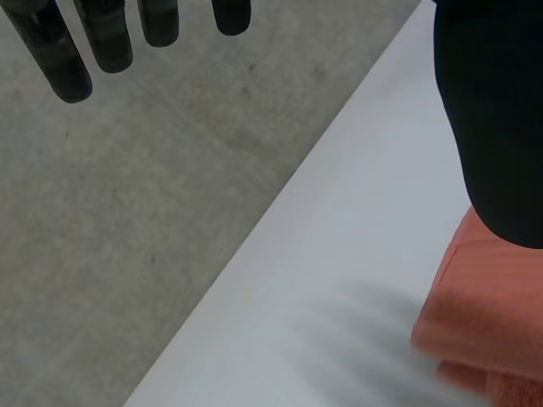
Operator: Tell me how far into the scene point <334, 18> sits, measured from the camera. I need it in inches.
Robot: Depth: 30.3 in.
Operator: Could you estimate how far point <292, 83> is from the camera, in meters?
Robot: Maybe 0.745 m.
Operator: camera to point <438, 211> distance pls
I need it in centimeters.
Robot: About 35.5 cm.
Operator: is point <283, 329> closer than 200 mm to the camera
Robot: no
